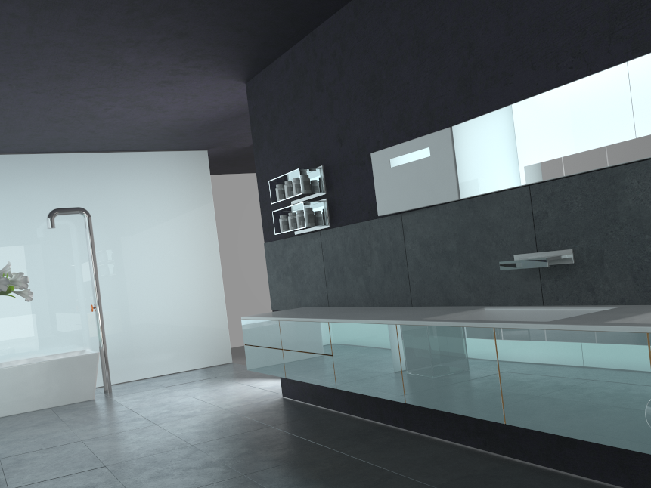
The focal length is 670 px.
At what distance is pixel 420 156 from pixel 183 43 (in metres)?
2.78

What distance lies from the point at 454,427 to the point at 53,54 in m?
4.95

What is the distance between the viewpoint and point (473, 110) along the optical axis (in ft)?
15.5

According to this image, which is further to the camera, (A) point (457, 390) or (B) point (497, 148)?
(B) point (497, 148)

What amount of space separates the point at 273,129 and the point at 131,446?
3659 mm

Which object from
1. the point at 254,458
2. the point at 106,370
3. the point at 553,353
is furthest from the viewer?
the point at 106,370

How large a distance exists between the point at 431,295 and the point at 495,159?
4.16 ft

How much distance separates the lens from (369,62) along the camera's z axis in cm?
579

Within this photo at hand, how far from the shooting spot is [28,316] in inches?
402

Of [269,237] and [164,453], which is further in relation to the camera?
[269,237]

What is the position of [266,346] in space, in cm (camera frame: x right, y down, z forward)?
(-56, 98, 638)

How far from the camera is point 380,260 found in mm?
5857

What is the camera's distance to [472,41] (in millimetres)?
4677

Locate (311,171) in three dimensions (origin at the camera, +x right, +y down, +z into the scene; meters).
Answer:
(-0.14, -0.71, 6.58)

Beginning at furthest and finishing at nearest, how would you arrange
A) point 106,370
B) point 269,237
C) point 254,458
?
point 106,370, point 269,237, point 254,458

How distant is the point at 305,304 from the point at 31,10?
375 cm

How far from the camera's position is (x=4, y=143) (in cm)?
962

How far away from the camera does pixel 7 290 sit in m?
5.88

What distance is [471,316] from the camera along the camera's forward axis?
15.0ft

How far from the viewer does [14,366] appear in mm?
9002

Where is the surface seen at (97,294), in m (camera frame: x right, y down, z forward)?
(-3.41, 0.77, 10.01)

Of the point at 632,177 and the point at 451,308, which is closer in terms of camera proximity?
the point at 632,177

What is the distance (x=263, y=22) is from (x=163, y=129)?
4180 mm
